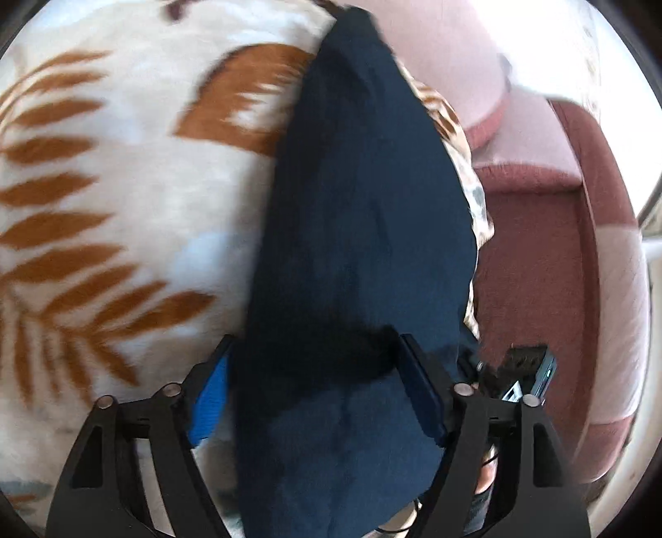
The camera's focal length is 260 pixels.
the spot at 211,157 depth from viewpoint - 10.7 cm.
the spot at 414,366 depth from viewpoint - 9.5 cm.
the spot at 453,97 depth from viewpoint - 25.6 cm.
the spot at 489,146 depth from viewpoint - 38.4 cm.
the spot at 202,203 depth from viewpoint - 10.5 cm.
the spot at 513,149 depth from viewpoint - 36.6 cm.
